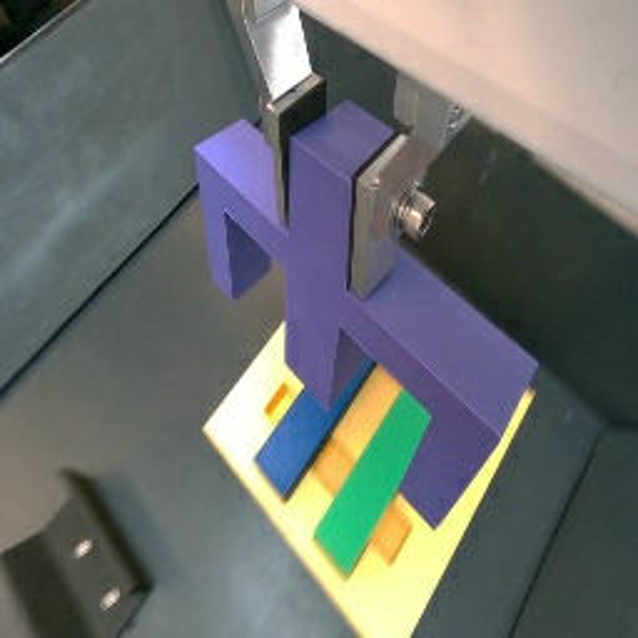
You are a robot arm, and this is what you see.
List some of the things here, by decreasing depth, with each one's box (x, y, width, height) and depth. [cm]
1. black metal bracket: [2, 471, 148, 167]; 38.7 cm
2. blue block: [254, 361, 120, 137]; 34.5 cm
3. green block: [314, 391, 117, 182]; 33.4 cm
4. yellow board: [204, 324, 329, 314]; 33.1 cm

